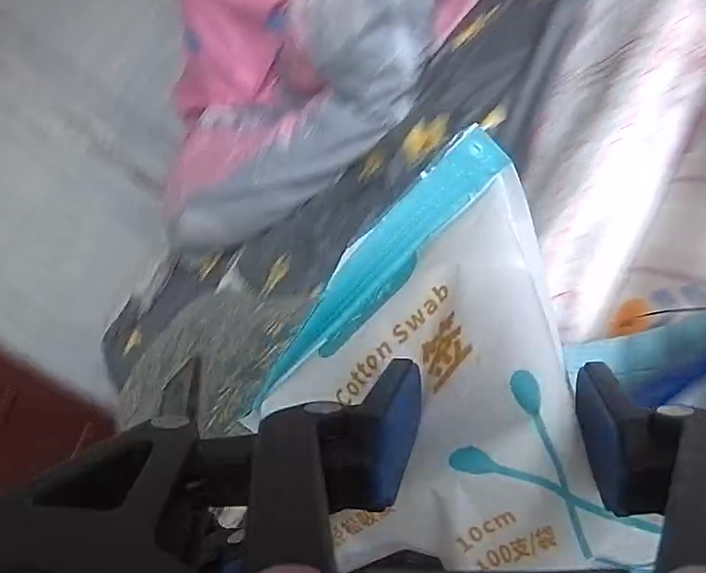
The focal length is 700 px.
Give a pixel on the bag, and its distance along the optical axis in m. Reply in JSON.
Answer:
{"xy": [476, 384], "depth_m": 0.135}

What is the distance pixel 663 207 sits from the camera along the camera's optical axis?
1.481 feet

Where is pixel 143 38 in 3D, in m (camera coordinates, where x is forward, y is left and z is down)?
(3.163, 1.066, -1.166)

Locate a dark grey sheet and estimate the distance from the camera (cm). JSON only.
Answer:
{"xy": [513, 38], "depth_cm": 73.2}

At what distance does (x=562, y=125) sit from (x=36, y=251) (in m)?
3.07

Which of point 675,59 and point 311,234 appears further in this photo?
point 311,234

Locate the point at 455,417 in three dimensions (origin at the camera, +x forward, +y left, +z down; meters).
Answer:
(0.137, -0.020, 0.026)

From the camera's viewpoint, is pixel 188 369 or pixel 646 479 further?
pixel 188 369

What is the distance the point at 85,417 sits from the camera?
320.2 cm

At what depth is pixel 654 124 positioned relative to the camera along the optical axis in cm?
45.5

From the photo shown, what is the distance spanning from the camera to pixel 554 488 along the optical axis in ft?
0.42

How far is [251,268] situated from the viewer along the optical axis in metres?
1.20

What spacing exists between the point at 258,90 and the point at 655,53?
110.5cm

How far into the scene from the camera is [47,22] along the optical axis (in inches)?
116.42

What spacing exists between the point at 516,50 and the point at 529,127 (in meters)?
0.16

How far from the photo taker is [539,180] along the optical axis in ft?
1.73

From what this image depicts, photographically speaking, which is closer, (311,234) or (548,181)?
(548,181)

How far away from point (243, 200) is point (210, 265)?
0.782 ft

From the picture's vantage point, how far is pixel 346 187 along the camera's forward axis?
1.03 m
